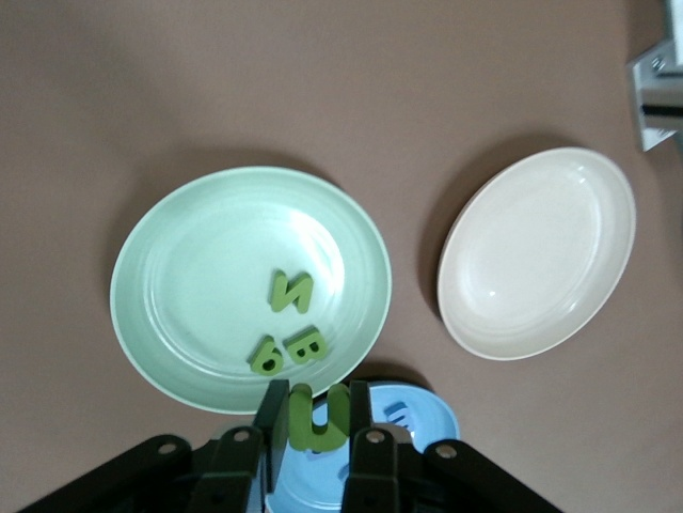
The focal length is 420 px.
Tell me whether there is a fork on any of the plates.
No, there isn't.
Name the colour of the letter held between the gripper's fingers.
The letter in the gripper is green.
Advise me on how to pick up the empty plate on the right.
Grip it gently by the rim.
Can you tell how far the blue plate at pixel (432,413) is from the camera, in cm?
41 cm
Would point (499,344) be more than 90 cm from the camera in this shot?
no
